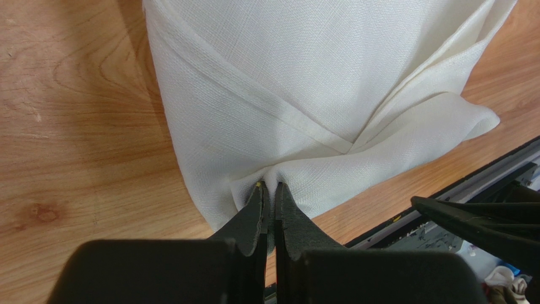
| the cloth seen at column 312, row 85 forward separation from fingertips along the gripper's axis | 4.5 cm |
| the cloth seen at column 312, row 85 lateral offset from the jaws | 2.2 cm to the right |
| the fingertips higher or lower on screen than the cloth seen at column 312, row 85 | lower |
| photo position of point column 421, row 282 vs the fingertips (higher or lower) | lower |
